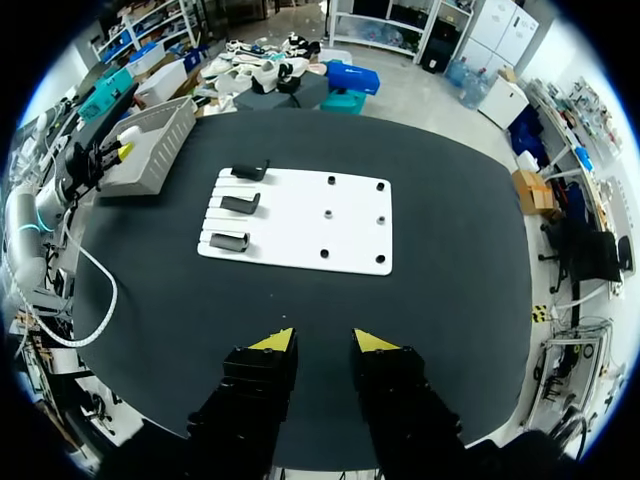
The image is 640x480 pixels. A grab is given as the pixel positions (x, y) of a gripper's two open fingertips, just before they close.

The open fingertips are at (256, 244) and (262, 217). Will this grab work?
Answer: No

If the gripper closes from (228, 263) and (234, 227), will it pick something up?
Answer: Yes

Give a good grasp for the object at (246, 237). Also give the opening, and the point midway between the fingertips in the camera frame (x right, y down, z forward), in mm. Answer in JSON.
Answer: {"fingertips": [[231, 259], [236, 232]], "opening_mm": 42, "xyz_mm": [-131, -8, 287]}

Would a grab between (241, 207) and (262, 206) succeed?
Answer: No

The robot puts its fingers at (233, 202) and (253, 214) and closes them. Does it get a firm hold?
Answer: No

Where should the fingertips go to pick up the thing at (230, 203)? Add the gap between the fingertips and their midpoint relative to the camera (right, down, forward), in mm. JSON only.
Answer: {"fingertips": [[240, 220], [245, 196]], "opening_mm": 41, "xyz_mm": [-124, -65, 302]}

